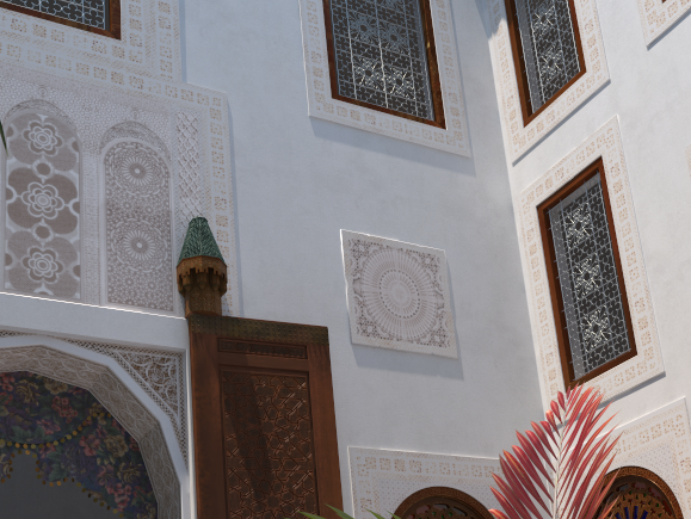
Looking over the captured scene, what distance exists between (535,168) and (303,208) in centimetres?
127

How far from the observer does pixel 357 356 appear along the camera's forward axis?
4.48 meters

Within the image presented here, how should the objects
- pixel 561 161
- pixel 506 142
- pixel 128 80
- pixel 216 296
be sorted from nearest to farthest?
pixel 216 296 < pixel 128 80 < pixel 561 161 < pixel 506 142

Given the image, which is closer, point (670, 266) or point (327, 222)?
point (670, 266)

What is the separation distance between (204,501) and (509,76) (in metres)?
2.91

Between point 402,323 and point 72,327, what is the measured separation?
4.86 feet

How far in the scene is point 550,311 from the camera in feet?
16.2

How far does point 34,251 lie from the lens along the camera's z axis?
3966 millimetres

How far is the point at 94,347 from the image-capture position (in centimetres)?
392

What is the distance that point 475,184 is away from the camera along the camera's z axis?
209 inches

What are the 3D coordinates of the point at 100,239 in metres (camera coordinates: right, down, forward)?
(-0.94, -0.07, 4.13)

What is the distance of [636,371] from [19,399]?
249 cm

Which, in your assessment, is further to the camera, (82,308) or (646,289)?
(646,289)

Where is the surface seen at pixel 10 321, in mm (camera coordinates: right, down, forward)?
(-1191, 225, 3779)

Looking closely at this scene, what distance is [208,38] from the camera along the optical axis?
4865 mm

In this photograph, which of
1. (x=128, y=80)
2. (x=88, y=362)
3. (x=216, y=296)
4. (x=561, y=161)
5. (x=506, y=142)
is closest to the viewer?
(x=88, y=362)

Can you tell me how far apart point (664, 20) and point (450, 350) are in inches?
65.1

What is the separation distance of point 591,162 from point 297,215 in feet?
4.50

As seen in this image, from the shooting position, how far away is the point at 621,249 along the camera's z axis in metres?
4.60

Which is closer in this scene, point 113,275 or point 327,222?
point 113,275

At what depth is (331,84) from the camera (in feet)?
16.8

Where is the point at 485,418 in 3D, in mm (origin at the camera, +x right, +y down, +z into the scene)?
(631, 710, 4666)

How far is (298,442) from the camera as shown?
4013 mm
